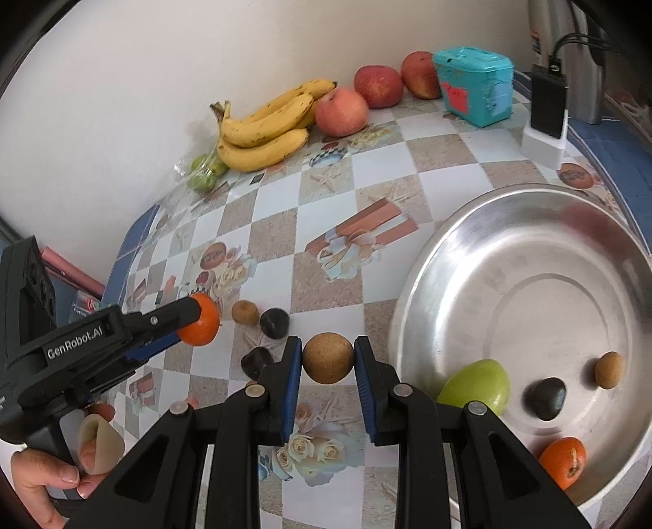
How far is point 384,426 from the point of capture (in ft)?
0.219

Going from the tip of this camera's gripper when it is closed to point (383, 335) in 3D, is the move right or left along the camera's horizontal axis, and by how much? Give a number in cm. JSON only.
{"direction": "right", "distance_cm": 4.2}

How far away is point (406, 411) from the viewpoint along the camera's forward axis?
0.069m

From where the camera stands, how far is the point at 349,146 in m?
0.287

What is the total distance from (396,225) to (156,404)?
36.4cm

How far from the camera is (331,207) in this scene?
25.2 cm

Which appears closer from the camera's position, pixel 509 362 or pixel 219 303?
pixel 509 362

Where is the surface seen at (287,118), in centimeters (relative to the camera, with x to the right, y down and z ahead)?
(-5.1, -22.7, 29.5)

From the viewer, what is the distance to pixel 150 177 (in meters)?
0.518

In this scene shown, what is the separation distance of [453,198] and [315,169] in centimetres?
17.4

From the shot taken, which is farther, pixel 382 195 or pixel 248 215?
pixel 248 215

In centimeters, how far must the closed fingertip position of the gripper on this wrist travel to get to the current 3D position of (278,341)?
9.6

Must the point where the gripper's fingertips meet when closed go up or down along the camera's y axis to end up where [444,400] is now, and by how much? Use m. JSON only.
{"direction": "down", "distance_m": 0.031}

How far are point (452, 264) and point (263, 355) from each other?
0.159 meters

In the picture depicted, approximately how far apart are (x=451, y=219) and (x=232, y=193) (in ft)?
1.067

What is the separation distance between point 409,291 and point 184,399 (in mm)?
265

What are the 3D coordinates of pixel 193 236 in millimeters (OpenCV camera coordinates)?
(-214, -71, 363)

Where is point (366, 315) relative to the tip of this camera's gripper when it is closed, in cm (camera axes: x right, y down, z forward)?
(3.1, -0.9, 6.0)

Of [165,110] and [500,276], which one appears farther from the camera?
[165,110]

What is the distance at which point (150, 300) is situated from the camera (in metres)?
0.359

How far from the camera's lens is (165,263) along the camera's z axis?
37.7cm

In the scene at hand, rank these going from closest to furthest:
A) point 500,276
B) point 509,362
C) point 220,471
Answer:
point 220,471, point 509,362, point 500,276

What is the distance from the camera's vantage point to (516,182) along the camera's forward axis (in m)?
0.170

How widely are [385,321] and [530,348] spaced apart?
0.368ft

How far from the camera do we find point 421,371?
141mm

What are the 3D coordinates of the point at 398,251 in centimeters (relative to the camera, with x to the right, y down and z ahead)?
(6.1, -2.3, 19.9)

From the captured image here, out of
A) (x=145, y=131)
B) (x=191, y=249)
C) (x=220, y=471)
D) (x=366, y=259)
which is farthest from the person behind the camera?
(x=145, y=131)
